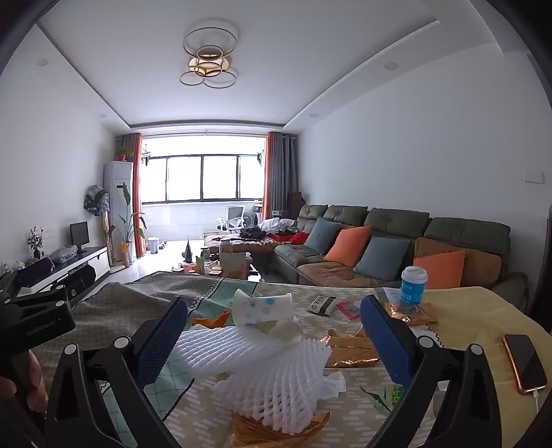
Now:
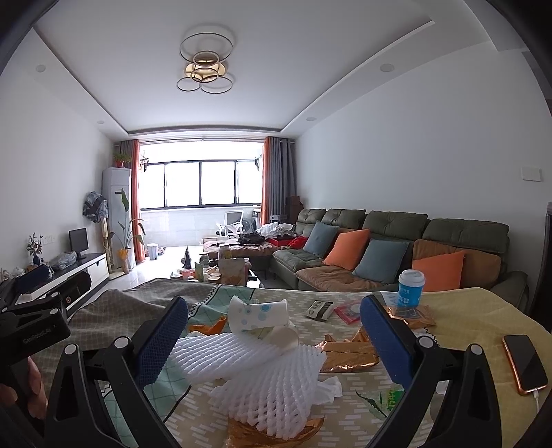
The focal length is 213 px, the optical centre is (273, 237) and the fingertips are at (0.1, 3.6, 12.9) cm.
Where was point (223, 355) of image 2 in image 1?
[227, 348]
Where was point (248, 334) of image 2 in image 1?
[252, 328]
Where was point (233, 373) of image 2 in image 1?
[237, 367]
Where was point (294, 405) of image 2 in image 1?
[300, 399]
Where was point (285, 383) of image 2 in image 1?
[290, 378]
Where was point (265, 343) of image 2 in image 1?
[269, 337]
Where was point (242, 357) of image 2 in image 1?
[246, 351]
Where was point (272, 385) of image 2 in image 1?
[277, 379]
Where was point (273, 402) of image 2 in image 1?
[278, 396]
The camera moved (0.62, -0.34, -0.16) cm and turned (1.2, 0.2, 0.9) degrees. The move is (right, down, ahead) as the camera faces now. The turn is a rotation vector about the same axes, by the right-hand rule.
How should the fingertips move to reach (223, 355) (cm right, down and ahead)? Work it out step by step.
Match in image 1: (227, 348)
Lens distortion: too large to triangulate
Estimated depth ≈ 19.2 cm
Right of the camera ≈ -5.1 cm
Down from the camera ≈ 12.2 cm
From the fingertips = (right, down, depth) - fingertips = (-5.1, 12.2, 19.2) - (0.1, 3.6, 12.9) = (-5.2, 8.6, 6.3) cm
Between the fingers? no
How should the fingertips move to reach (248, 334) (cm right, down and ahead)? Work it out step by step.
Match in image 1: (252, 328)
Lens distortion: small
Corrected for the turn = (252, 328) rotated by (-1.2, -0.2, -0.9) degrees = (253, 334)
Disparity in x = 253 - 248 = 5 px, too small to triangulate
Estimated depth ≈ 24.4 cm
Right of the camera ≈ -3.1 cm
Down from the camera ≈ 12.1 cm
From the fingertips = (right, down, depth) - fingertips = (-3.1, 12.1, 24.4) - (0.1, 3.6, 12.9) = (-3.2, 8.5, 11.5) cm
Between the fingers? no
